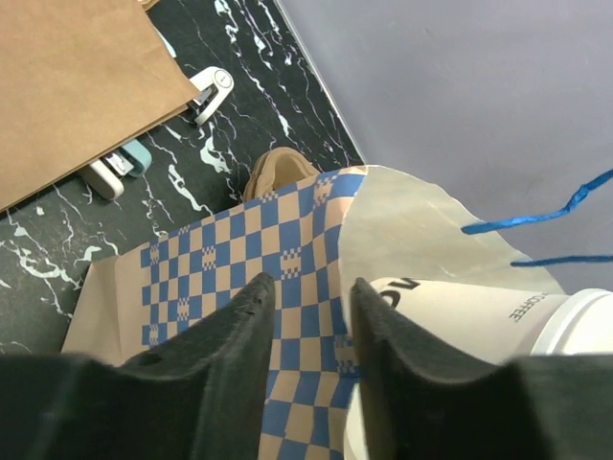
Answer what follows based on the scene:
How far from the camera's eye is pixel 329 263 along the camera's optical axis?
0.508 ft

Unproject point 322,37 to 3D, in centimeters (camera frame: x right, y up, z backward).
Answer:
(2.4, 28.5, -61.5)

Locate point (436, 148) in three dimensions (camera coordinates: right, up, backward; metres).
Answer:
(0.191, 0.120, -0.603)

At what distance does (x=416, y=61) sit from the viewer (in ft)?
1.833

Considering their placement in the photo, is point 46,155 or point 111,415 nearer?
point 111,415

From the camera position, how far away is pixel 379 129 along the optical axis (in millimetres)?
638

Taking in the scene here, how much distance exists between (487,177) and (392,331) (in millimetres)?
556

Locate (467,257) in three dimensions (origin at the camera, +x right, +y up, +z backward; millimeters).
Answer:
(94, -16, -238)

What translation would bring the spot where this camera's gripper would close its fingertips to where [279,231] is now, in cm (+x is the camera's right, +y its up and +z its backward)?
(-1.3, 1.9, -2.8)

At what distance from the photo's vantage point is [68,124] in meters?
0.303

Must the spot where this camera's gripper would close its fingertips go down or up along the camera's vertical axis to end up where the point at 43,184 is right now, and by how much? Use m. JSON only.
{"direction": "up", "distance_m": 0.050}

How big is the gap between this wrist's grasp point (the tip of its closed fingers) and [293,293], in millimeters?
21

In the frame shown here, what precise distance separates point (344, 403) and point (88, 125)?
0.924 feet

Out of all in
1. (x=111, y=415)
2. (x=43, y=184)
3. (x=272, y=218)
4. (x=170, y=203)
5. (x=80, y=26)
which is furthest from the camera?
(x=170, y=203)

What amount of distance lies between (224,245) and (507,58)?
0.461 m

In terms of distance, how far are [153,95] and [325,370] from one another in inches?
11.45

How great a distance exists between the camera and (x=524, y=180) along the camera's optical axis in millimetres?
555

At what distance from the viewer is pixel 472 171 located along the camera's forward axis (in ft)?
1.930

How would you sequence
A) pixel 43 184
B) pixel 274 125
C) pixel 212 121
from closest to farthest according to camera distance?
pixel 43 184
pixel 212 121
pixel 274 125

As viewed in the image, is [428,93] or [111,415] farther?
[428,93]

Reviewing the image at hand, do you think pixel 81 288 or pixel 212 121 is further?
pixel 212 121

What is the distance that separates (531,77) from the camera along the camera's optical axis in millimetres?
490

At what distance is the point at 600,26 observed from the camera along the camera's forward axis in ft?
1.416

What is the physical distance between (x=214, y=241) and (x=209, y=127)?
27.2cm

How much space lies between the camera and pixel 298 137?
54.4 cm

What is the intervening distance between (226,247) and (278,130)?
13.57 inches

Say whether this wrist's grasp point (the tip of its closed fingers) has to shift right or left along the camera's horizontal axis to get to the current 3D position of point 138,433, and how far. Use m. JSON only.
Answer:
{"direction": "left", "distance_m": 0.021}
